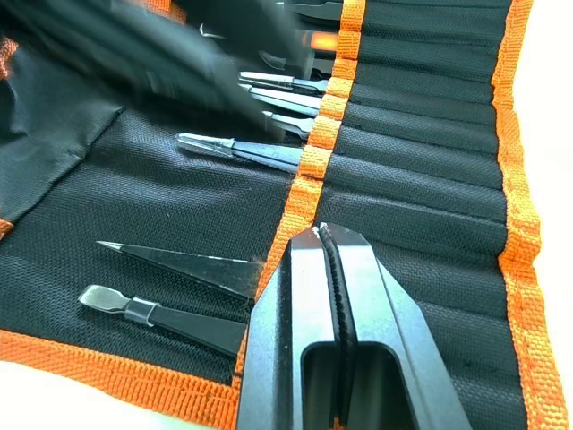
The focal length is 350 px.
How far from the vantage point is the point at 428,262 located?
0.11 m

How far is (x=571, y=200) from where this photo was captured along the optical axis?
4.46 inches

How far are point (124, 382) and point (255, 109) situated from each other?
3.84 inches

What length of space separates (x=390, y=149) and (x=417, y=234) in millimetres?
35

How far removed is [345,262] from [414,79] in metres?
0.11

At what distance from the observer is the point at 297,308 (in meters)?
0.06

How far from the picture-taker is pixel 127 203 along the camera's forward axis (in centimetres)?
11.8

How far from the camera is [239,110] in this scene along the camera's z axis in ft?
0.42

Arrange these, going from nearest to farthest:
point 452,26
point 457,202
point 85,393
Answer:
point 85,393
point 457,202
point 452,26

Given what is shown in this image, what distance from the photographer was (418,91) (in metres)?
0.14

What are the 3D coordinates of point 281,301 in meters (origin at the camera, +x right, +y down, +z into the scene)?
(-0.001, 0.017, 0.068)

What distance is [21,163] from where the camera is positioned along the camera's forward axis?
0.13m

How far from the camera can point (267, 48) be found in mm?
130

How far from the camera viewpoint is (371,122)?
0.449ft

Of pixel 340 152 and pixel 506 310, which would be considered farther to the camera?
pixel 340 152

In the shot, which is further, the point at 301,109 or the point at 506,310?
the point at 301,109

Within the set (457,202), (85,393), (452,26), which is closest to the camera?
(85,393)

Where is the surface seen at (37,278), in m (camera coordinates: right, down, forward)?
(-0.076, 0.020, 0.106)

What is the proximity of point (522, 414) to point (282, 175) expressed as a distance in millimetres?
95

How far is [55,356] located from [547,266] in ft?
0.47

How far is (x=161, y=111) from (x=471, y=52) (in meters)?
0.13

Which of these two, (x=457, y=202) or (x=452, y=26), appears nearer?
(x=457, y=202)

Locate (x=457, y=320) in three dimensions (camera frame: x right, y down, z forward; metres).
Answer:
(0.048, 0.030, 0.097)
